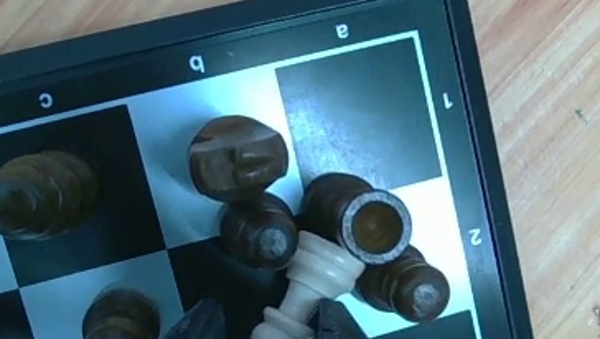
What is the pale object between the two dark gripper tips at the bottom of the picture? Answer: A cream chess piece
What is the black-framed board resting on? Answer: A light wooden surface
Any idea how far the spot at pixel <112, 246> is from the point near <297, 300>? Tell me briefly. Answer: Close to 4.1 centimetres.
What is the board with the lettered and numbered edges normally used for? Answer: Playing chess
